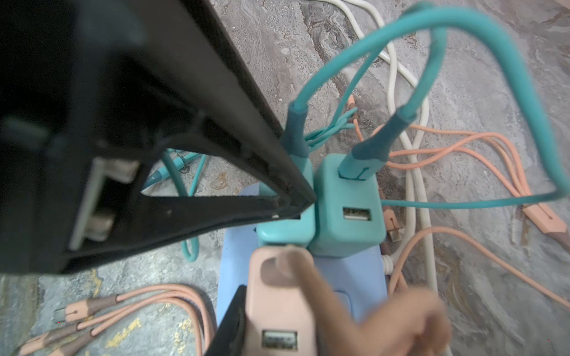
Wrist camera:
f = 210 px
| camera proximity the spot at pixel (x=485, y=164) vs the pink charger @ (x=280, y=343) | the pink charger @ (x=280, y=343) |
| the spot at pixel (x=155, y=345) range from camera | 13 cm |
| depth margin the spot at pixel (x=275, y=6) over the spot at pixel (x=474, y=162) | 8 cm |
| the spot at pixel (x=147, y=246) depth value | 6 cm |
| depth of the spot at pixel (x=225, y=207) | 7 cm |
